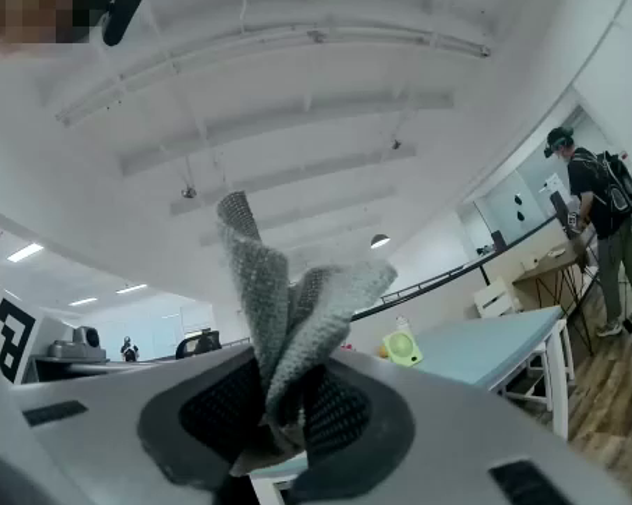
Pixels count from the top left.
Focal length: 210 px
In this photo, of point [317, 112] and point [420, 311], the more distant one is point [317, 112].
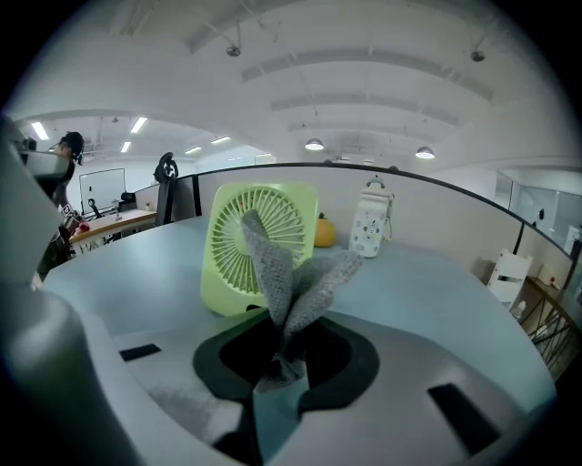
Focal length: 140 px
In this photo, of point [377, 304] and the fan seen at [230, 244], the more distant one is point [377, 304].
